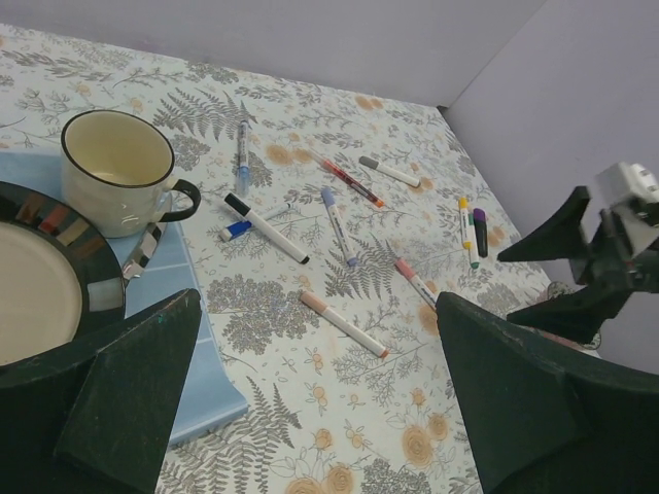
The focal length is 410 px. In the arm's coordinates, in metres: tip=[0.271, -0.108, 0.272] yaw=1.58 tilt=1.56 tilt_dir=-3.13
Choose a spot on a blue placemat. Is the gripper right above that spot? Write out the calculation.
Blue placemat: at (211, 401)
Where the gripper would land: (167, 445)
Error right in the image: about 0.024 m
Error up in the image: about 0.034 m
Image right, in the arm's axes = (cos(yaw), sin(yaw)) = (cos(1.58), sin(1.58)) = (-0.009, 1.000)
Image up, in the arm's axes = (-sin(yaw), cos(yaw)) = (-1.000, -0.009)
Move = error right * image right + error up * image up = 0.024 * (-0.009, 1.000) + 0.034 * (-1.000, -0.009) = (-0.034, 0.024) m
New position = tip + move = (0.271, -0.108) + (-0.034, 0.024) = (0.237, -0.084) m
Length of the move = sqrt((-0.034)^2 + 0.024^2) = 0.042 m
Lined up (within 0.02 m)? 0.042 >= 0.02, so no
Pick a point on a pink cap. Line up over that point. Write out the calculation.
Pink cap: at (402, 265)
Where the gripper would land: (167, 445)
Error right in the image: about 0.260 m
Error up in the image: about 0.269 m
Image right, in the arm's axes = (cos(yaw), sin(yaw)) = (cos(1.58), sin(1.58)) = (-0.009, 1.000)
Image up, in the arm's axes = (-sin(yaw), cos(yaw)) = (-1.000, -0.009)
Move = error right * image right + error up * image up = 0.260 * (-0.009, 1.000) + 0.269 * (-1.000, -0.009) = (-0.271, 0.258) m
New position = tip + move = (0.271, -0.108) + (-0.271, 0.258) = (0.000, 0.150) m
Length of the move = sqrt((-0.271)^2 + 0.258^2) = 0.374 m
Lined up before the move (within 0.02 m)? 0.374 >= 0.02, so no
